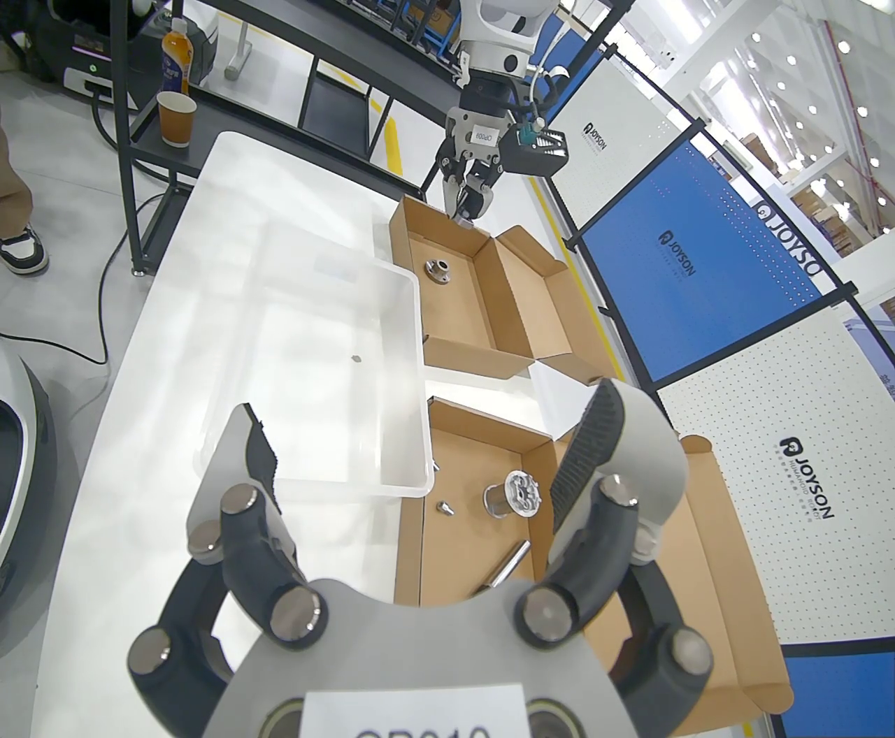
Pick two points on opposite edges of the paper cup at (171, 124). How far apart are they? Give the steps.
True size ≈ 10.1 cm
Edges: (168, 143), (178, 93)
Size in pixels = √((178 − 168)² + (143 − 93)²) = 51 px
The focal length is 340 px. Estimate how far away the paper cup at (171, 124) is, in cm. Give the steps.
Depth = focal length × true size / size in pixels = 340 × 10.1 / 51 = 67.3 cm
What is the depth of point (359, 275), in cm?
45.5
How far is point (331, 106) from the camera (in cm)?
136.5
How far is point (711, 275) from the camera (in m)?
1.867
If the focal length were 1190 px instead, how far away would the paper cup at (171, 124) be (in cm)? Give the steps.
Depth = focal length × true size / size in pixels = 1190 × 10.1 / 51 = 235.7 cm
